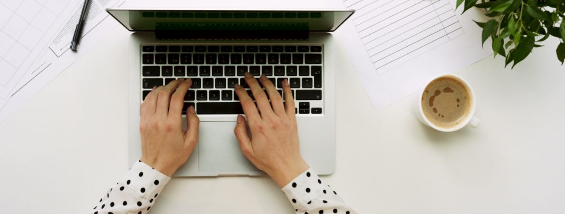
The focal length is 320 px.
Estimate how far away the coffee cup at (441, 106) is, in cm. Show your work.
Endpoints: (412, 103), (475, 103)
Real size ≈ 12.4 cm
Size in pixels = 475 - 412 = 63 px
Distance from the camera = focal length * real size / size in pixels = 320 * 12.4 / 63 = 63.0 cm
